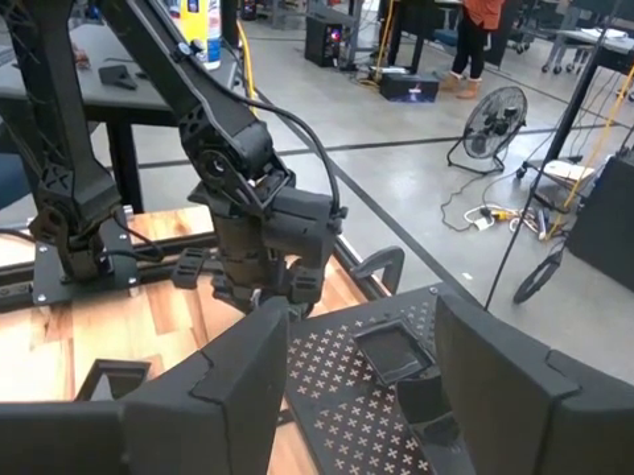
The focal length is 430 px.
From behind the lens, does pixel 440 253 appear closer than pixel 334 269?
No

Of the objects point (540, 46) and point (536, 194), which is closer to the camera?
point (536, 194)

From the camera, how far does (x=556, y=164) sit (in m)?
2.895

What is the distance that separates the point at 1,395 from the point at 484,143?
318.5 cm

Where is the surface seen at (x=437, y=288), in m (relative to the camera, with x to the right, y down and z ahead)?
(0.132, 0.056, 0.465)

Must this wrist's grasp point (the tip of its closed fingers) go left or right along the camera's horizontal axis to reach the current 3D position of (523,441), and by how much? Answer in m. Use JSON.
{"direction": "right", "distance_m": 0.020}

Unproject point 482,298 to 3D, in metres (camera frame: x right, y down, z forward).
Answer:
(0.763, 0.282, 1.945)

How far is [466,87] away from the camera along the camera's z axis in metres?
4.605

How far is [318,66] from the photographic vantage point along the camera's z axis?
199.24 inches

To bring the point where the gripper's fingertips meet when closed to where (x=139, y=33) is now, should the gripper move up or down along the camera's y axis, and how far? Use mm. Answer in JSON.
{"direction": "up", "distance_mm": 190}

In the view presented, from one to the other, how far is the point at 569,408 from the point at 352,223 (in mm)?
2295

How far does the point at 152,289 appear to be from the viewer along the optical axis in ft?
1.981

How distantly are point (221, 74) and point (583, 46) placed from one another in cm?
254.9

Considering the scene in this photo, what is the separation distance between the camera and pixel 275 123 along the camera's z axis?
135.06 inches

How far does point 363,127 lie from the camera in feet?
11.818

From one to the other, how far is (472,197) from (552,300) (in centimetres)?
96.7

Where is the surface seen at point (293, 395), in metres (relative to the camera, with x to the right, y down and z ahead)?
(-0.018, 0.124, 0.337)

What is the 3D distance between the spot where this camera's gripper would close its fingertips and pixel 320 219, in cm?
29.5

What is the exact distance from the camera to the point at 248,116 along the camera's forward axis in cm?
40.1

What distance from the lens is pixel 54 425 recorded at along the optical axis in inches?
1.37

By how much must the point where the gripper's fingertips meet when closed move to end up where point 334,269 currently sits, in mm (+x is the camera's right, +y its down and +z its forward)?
(16, 32, 571)

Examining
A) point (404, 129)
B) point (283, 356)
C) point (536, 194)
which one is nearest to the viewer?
point (283, 356)

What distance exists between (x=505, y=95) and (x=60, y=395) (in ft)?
10.396

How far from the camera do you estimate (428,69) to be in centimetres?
487.3

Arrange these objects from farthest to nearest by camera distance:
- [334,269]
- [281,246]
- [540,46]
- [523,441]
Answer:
[540,46], [334,269], [281,246], [523,441]

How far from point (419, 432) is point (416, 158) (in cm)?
302.5

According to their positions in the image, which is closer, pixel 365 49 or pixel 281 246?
pixel 281 246
